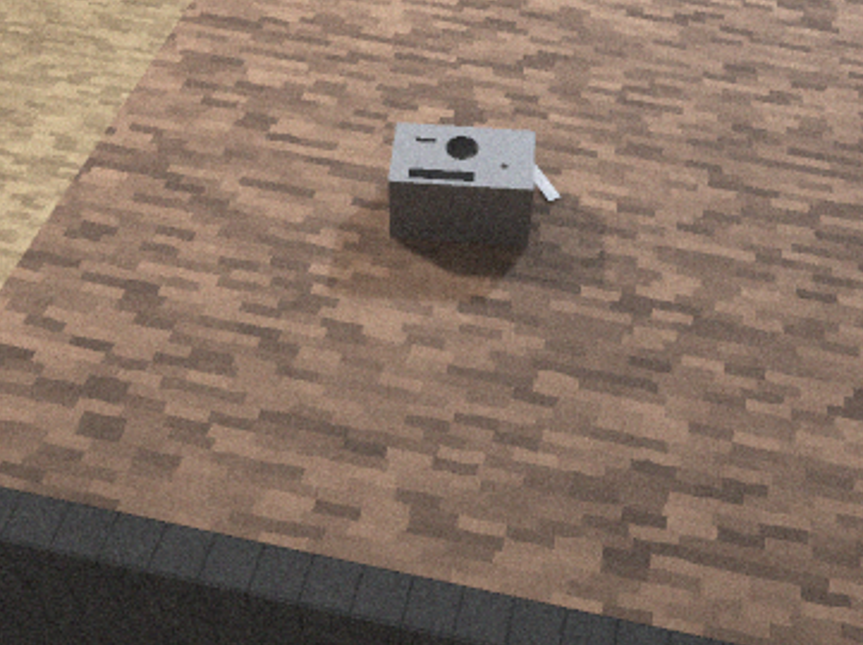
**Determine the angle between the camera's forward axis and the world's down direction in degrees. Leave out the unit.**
36

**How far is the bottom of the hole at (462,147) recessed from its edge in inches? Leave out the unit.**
0.6

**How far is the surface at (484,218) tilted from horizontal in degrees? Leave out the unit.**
90

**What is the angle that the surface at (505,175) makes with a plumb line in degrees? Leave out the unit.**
89

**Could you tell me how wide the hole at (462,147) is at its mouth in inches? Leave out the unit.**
1.2

